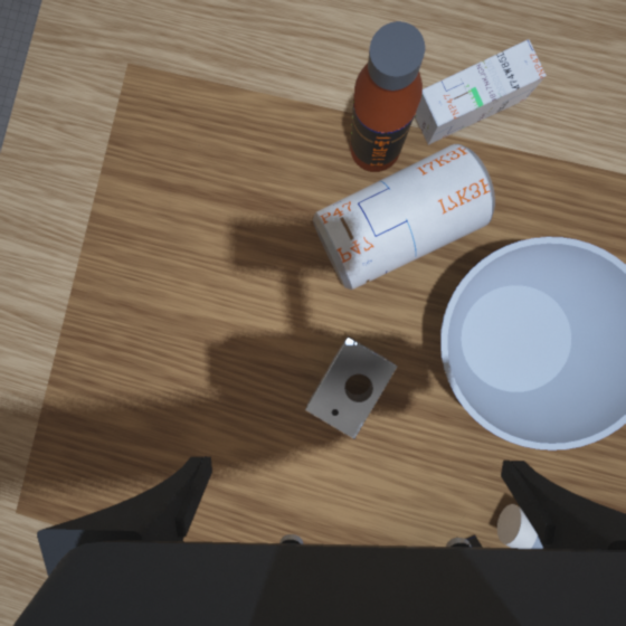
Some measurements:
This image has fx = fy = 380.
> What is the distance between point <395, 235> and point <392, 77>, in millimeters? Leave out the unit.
95
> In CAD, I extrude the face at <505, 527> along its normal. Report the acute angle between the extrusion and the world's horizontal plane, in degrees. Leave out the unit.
0
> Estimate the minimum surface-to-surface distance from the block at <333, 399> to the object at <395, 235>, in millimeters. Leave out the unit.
38
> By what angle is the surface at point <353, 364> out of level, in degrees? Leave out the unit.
0
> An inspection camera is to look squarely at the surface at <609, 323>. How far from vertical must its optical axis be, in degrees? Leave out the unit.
62
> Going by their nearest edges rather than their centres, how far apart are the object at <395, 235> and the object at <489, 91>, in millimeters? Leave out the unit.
19
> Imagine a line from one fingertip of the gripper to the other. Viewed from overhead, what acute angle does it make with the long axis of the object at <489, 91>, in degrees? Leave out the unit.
24
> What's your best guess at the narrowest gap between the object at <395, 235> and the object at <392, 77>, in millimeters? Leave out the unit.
16
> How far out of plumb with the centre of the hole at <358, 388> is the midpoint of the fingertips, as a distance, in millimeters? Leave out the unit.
13
